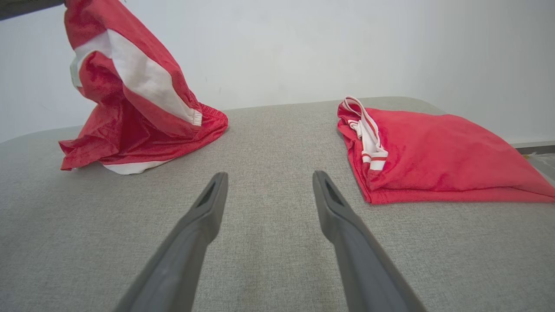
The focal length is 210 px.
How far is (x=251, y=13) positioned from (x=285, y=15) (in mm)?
85

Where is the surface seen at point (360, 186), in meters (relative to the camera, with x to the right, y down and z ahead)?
(0.088, 0.016, 0.223)

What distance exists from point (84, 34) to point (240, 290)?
0.270 m

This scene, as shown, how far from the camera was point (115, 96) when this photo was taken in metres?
0.228

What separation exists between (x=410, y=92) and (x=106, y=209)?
0.788 meters

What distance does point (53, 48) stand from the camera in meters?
0.538

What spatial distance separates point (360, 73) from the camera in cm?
60.9

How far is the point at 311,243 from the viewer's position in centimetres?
18.8

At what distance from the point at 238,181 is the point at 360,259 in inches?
7.75

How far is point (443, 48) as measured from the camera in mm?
575

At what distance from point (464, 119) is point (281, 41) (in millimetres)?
457

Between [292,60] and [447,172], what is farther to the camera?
[292,60]

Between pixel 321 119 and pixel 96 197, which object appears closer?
pixel 96 197

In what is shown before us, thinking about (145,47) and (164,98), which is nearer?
(145,47)

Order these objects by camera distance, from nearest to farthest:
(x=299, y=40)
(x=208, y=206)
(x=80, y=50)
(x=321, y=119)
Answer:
(x=208, y=206) → (x=80, y=50) → (x=321, y=119) → (x=299, y=40)

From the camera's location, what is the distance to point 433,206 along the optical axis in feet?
0.679

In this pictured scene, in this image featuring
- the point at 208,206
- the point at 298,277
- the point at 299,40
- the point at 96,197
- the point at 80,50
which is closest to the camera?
the point at 208,206

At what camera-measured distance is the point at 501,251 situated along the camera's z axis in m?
0.169

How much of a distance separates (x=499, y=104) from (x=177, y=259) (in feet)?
3.341

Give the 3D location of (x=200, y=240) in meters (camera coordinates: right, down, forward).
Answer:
(-0.028, 0.025, 0.075)

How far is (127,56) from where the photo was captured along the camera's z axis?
188mm

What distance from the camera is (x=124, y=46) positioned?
185 mm

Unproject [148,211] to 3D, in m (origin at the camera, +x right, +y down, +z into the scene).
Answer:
(-0.141, 0.043, 0.224)
